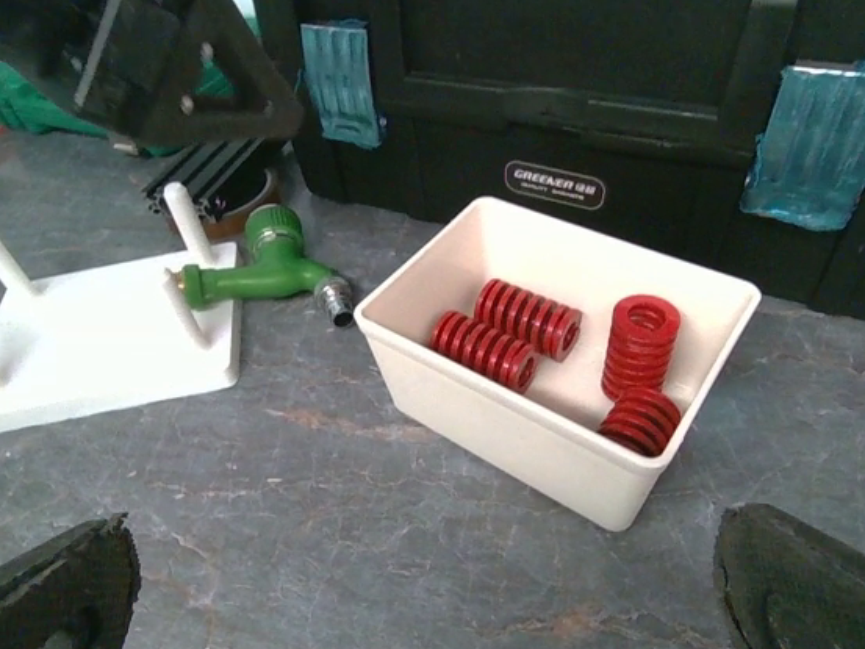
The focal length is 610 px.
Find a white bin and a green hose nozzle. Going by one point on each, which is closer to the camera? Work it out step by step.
White bin: at (537, 435), depth: about 24.0 cm
Green hose nozzle: at (279, 274), depth: about 37.4 cm
Depths: 24.0 < 37.4
Closer: white bin
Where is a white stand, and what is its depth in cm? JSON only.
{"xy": [82, 344], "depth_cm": 36.4}
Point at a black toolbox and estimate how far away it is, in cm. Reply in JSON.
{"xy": [613, 83], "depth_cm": 29.4}
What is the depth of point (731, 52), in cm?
26.0
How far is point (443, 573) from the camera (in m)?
0.261
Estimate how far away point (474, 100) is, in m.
0.330
